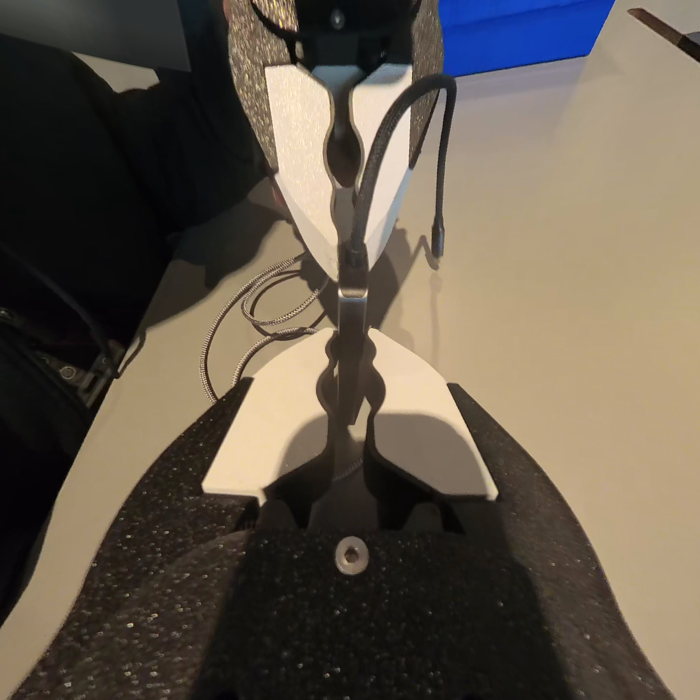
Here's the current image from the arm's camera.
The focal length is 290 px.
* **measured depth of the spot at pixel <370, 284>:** 248 mm
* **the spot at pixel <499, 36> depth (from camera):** 371 mm
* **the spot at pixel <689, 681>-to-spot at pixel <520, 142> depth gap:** 195 mm
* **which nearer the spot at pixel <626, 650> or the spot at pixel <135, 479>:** the spot at pixel <626, 650>
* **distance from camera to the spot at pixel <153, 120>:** 258 mm
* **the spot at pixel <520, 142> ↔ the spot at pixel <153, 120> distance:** 357 mm
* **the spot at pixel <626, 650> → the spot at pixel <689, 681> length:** 149 mm
